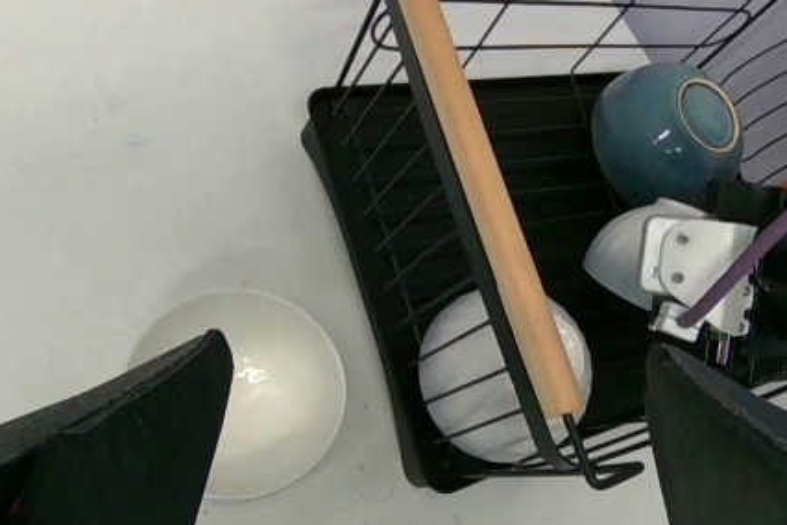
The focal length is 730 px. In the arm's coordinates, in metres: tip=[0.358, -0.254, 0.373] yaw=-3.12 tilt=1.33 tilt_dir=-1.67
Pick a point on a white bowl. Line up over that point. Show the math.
White bowl: pixel (285, 413)
Going straight down, the gripper lands at: (193, 510)
Error right in the picture ~ 0.038 m
Error up in the picture ~ 0.054 m
Picture right, in the arm's axes = (cos(yaw), sin(yaw)) = (cos(-3.12), sin(-3.12)) = (-1.000, -0.022)
Picture up, in the arm's axes = (-sin(yaw), cos(yaw)) = (0.022, -1.000)
Move = error right * picture right + error up * picture up = 0.038 * (-1.000, -0.022) + 0.054 * (0.022, -1.000) = (-0.037, -0.055) m
Goal = tip + move = (0.358, -0.254) + (-0.037, -0.055) = (0.321, -0.309) m
Distance to move = sqrt((-0.037)**2 + (-0.055)**2) = 0.066 m
Already lined up (within 0.02 m)? 0.066 >= 0.02, so no
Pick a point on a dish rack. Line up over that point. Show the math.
Dish rack: pixel (449, 135)
Going straight down, the gripper lands at: (193, 510)
Error right in the picture ~ 0.059 m
Error up in the picture ~ 0.150 m
Picture right, in the arm's axes = (cos(yaw), sin(yaw)) = (cos(-3.12), sin(-3.12)) = (-1.000, -0.022)
Picture up, in the arm's axes = (-sin(yaw), cos(yaw)) = (0.022, -1.000)
Move = error right * picture right + error up * picture up = 0.059 * (-1.000, -0.022) + 0.150 * (0.022, -1.000) = (-0.056, -0.151) m
Goal = tip + move = (0.358, -0.254) + (-0.056, -0.151) = (0.302, -0.405) m
Distance to move = sqrt((-0.056)**2 + (-0.151)**2) = 0.161 m
Already lined up (within 0.02 m)? 0.161 >= 0.02, so no
